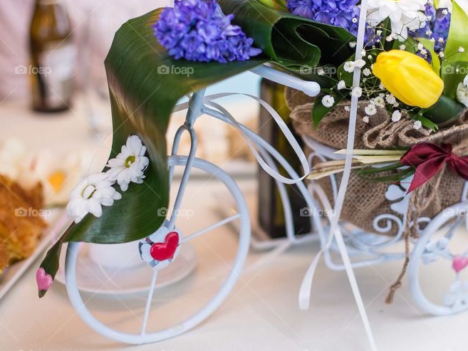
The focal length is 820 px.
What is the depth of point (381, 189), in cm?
67.3
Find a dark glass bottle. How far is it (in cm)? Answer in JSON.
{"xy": [51, 35], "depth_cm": 106.4}
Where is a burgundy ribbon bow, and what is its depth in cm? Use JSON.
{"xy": [437, 158], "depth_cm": 64.1}
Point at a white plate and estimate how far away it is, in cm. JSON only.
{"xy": [127, 275], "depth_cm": 72.8}
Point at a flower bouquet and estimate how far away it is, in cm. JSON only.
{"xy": [313, 37], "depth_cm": 62.8}
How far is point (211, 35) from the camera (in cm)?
56.9
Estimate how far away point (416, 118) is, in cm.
63.9
